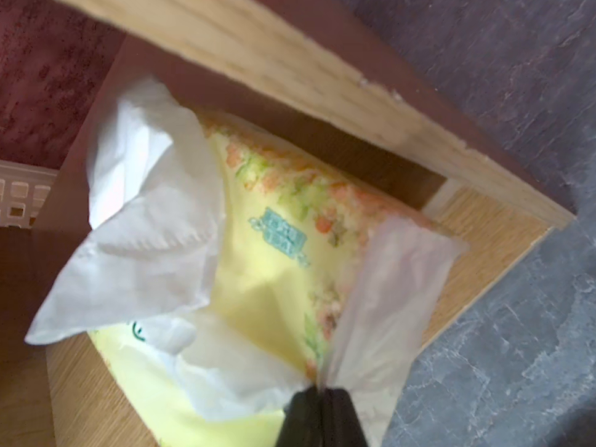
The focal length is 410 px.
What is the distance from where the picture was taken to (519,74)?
27.4 cm

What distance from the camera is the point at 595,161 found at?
0.794ft

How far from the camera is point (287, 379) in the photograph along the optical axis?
4.15 inches

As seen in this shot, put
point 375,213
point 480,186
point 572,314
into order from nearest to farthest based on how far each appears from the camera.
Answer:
point 375,213
point 480,186
point 572,314

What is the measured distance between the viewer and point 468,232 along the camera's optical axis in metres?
0.272

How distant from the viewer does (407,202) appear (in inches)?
5.39

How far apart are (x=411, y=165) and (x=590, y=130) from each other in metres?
0.183

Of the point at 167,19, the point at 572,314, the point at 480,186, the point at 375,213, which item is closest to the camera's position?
the point at 167,19

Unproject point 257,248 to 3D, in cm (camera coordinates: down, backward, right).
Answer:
(0.6, -12.2, -1.1)

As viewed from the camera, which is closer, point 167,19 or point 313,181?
point 167,19

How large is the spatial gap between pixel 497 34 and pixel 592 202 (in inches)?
5.12

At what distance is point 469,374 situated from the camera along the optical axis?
0.933 feet

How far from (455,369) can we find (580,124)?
0.172 m

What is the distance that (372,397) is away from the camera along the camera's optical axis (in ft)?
0.391

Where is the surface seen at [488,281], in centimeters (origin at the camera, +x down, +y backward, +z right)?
(3.3, -26.2, 12.2)

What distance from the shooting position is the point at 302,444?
0.263 ft

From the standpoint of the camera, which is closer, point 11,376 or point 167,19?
point 167,19

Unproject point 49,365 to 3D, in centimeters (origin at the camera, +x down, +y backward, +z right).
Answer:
(9.4, -32.0, -17.9)

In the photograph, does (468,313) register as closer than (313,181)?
No

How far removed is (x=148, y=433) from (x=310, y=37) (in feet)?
0.711

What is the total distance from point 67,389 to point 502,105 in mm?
349

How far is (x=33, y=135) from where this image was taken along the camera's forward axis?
0.598m
